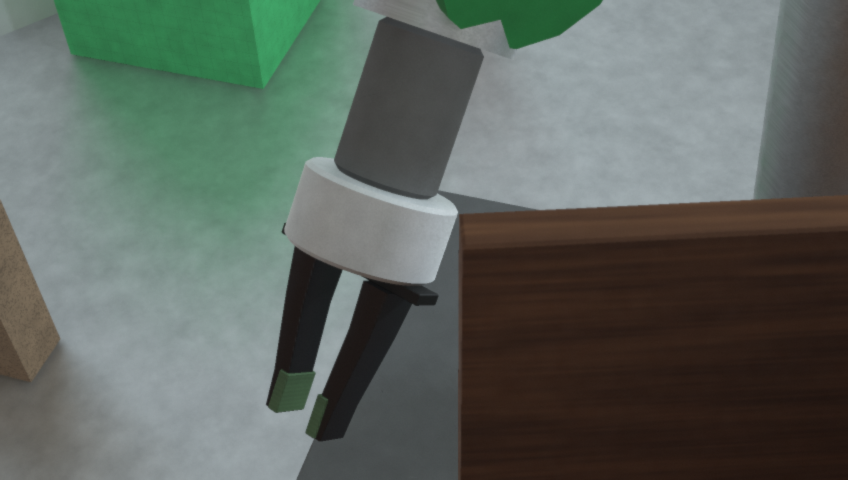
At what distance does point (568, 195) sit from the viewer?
89.33 inches

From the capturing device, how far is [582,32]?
8.756 ft

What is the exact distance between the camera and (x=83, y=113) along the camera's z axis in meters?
2.49

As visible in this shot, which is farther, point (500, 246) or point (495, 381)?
point (495, 381)

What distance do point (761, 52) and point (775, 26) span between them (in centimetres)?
12.1

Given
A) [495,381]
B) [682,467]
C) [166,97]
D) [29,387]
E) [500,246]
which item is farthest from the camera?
[166,97]

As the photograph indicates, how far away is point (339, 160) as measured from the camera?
0.51 meters

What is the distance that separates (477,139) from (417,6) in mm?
1938

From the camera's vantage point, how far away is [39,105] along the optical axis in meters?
2.52

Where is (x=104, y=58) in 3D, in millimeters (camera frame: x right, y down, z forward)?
(-784, -445, 2620)

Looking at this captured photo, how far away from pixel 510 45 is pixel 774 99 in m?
0.17

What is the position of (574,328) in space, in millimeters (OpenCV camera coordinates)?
(45, 27, 323)

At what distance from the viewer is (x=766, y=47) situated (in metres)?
2.61

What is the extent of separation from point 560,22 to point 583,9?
0.50 inches

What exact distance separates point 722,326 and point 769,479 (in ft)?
0.32

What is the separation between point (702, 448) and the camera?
1.231 ft

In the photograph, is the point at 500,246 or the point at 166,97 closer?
the point at 500,246

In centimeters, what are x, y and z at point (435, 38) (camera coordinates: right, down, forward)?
(0.5, -9.1, 48.4)

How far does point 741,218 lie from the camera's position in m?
0.30

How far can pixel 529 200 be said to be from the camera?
2.26 meters

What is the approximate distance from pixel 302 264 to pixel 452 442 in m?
0.31

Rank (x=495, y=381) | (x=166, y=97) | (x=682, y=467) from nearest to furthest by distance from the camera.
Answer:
(x=495, y=381)
(x=682, y=467)
(x=166, y=97)

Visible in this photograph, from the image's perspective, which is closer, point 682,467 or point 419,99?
point 682,467
